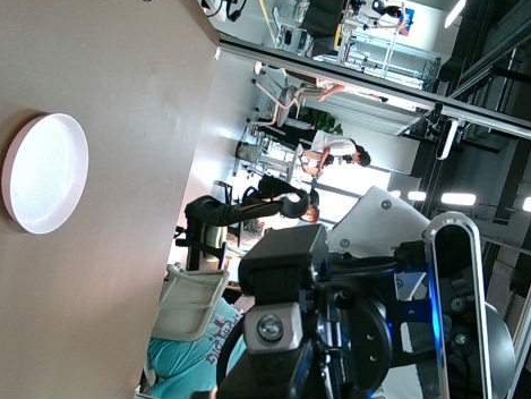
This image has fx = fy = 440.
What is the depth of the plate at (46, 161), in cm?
65.1
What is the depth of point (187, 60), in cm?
111.9
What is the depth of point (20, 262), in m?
0.658
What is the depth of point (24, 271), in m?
0.671
